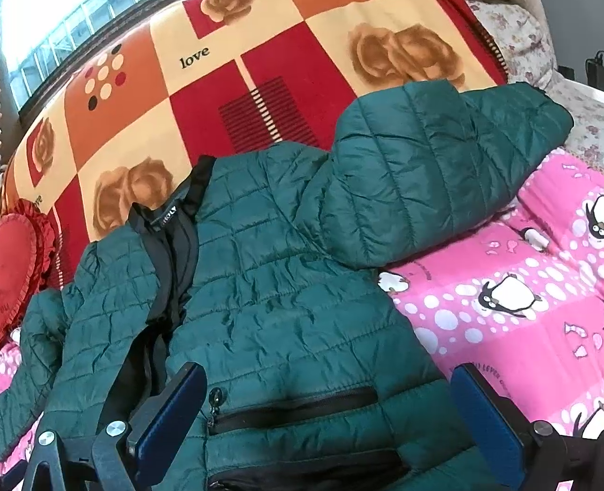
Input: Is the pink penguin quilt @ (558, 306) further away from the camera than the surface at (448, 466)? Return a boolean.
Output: true
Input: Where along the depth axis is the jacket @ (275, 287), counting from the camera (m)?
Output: 0.285 meters.
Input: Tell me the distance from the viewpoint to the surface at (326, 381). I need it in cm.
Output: Close to 16.7 centimeters.
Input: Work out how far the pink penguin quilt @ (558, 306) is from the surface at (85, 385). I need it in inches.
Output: Around 19.1 inches.
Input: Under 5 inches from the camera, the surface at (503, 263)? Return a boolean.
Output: false
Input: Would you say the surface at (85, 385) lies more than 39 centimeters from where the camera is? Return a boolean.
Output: false
